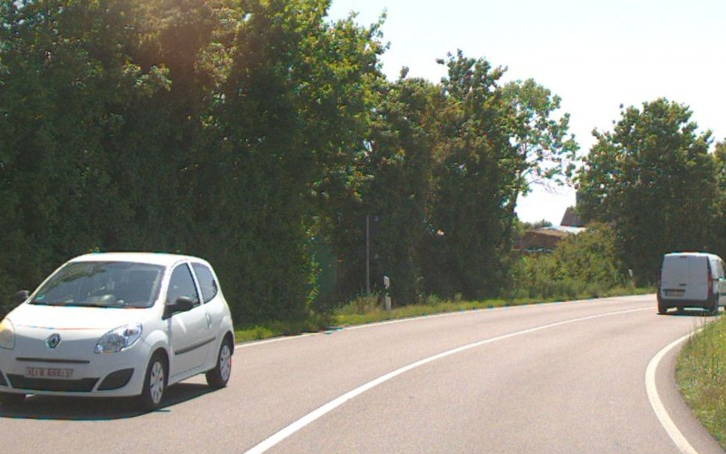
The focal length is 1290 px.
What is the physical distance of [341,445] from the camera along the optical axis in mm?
10628

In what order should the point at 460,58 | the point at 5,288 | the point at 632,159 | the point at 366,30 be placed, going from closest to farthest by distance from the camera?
1. the point at 5,288
2. the point at 366,30
3. the point at 460,58
4. the point at 632,159

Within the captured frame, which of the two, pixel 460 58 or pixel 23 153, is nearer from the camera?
pixel 23 153

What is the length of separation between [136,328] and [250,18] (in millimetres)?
16709

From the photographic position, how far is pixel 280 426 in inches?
459

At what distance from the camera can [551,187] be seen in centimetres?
5030

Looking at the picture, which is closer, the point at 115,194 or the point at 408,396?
the point at 408,396

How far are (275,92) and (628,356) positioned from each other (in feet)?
31.4

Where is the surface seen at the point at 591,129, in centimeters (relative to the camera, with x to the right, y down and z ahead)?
(1164, -469, 6545)

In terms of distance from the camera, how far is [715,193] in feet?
212

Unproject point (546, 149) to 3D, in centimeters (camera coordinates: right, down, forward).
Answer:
(692, -277, 4842)

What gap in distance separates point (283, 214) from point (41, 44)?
10.5 meters

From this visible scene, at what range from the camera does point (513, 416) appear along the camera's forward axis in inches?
509

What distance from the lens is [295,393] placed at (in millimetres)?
14489

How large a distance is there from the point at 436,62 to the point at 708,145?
867 inches

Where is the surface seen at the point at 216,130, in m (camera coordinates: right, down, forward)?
(-2.96, -1.86, 26.35)

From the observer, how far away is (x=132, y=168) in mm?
23340

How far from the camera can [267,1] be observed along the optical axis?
30175mm

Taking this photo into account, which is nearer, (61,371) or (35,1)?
(61,371)

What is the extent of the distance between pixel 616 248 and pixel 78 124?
1611 inches

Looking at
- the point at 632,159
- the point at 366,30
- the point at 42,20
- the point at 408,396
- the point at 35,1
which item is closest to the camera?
the point at 408,396

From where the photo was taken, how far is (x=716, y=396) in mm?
13655

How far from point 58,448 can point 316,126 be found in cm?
1780
